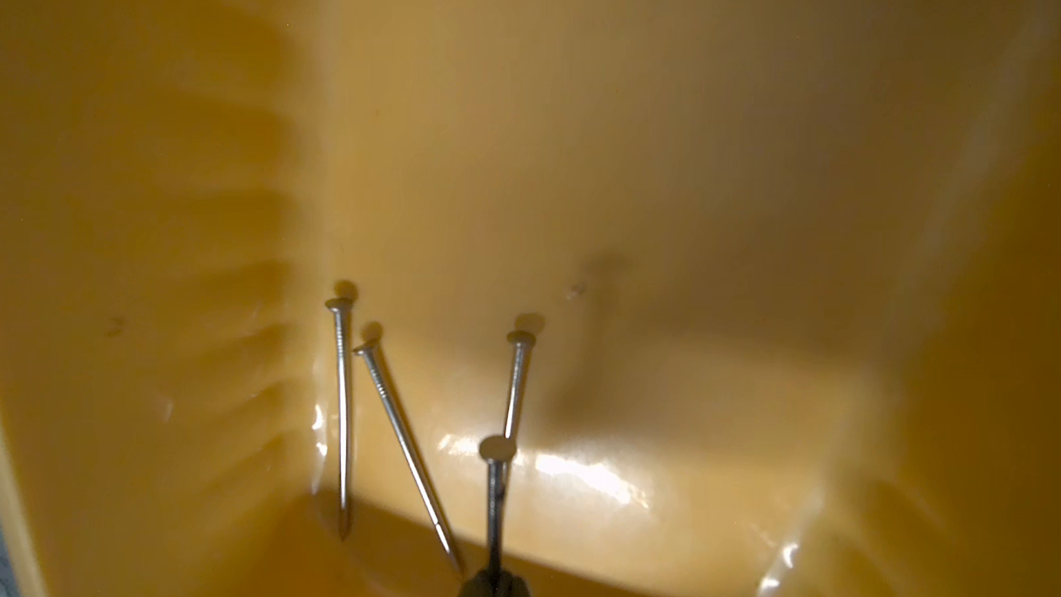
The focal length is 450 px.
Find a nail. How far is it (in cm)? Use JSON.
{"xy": [366, 352], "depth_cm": 11.9}
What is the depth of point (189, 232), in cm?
8.8
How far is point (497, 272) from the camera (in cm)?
10.6
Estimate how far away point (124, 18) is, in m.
0.07
